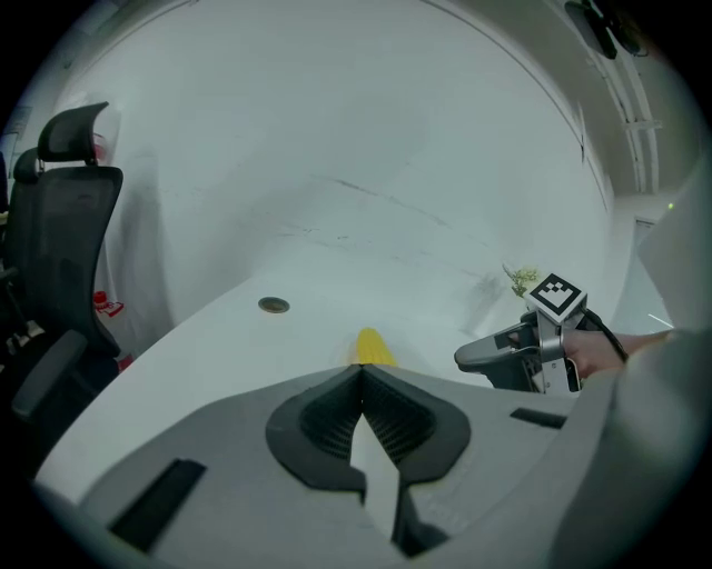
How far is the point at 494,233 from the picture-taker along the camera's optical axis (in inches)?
18.94

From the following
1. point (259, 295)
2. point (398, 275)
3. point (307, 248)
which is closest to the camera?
point (259, 295)

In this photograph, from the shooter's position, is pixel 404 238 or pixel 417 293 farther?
pixel 417 293

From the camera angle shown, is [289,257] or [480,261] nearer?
[289,257]

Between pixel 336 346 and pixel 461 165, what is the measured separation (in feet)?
1.971

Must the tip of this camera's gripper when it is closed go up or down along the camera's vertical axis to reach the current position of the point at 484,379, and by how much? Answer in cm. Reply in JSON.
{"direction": "down", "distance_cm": 17.4}

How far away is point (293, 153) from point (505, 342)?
22.40 inches

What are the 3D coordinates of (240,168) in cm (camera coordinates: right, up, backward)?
(-31.1, 30.9, -33.9)

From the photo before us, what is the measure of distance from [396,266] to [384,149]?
324 mm

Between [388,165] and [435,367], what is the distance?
0.505 m

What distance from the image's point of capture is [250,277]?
43.3cm

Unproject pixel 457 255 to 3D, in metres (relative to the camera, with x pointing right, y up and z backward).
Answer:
(0.319, 0.094, -0.489)

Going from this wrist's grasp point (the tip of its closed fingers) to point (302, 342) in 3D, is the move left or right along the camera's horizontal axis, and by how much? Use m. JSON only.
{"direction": "left", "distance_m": 0.106}

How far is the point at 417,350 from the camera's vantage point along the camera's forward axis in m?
0.364

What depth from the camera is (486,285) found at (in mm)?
541

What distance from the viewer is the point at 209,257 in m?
0.399

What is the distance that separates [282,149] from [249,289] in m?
0.367

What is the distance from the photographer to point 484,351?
0.582 ft

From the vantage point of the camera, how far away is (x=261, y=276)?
438mm

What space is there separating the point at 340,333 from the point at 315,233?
0.857 ft

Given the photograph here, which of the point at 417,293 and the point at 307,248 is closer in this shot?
the point at 307,248

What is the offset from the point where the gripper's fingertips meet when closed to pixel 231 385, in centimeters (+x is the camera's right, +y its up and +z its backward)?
(-15.9, -6.8, -4.6)

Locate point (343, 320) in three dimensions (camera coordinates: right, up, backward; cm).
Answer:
(-3.6, -8.7, -39.2)

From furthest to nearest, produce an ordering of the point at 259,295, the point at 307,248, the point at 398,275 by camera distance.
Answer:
1. the point at 398,275
2. the point at 307,248
3. the point at 259,295

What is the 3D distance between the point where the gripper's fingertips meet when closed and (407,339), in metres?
0.326

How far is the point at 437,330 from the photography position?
51.0 centimetres

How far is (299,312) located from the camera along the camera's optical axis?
1.185 feet
